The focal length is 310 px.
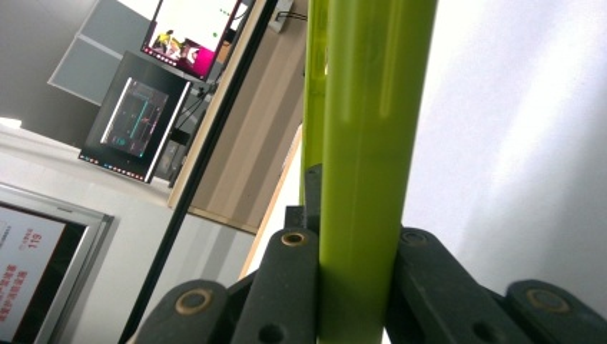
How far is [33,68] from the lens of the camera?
6.519 feet

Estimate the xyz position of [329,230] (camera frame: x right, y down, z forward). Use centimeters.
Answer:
(0.6, 1.2, 6.6)

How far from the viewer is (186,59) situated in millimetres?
1687

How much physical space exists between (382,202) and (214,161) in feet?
4.62

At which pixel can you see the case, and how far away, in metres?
(358,144), 0.058 metres

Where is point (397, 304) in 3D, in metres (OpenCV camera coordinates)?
(0.022, 0.031, 0.072)

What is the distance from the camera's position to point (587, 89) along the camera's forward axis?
0.435 feet

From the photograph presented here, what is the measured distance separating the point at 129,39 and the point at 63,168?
111.3 centimetres

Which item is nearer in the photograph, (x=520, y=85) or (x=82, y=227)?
(x=520, y=85)

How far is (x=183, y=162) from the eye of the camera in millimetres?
1477

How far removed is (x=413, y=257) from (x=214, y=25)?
6.106ft

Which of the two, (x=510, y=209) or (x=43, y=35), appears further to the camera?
(x=43, y=35)

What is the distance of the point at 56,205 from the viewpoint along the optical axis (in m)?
1.19

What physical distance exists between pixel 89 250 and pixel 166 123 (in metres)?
0.74

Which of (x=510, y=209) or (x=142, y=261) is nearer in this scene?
(x=510, y=209)

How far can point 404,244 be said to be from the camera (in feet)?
0.25

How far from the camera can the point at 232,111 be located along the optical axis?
4.631 feet

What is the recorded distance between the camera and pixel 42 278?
1197 mm
